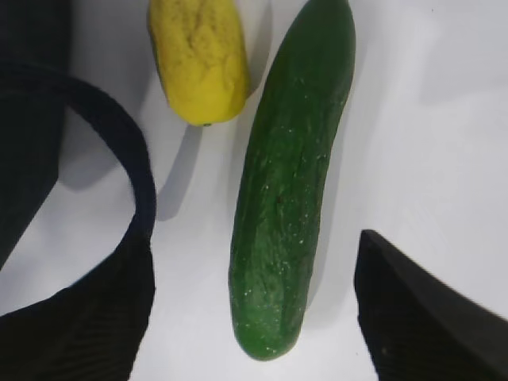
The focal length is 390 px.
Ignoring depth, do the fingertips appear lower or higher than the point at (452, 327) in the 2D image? higher
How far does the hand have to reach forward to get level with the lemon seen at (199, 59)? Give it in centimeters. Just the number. 8.8
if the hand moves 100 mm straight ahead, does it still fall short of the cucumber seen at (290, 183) no
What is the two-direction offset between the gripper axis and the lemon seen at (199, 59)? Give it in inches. left: 0.9 and up: 1.9
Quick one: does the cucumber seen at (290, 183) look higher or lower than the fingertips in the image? higher
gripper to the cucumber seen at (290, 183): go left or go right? right
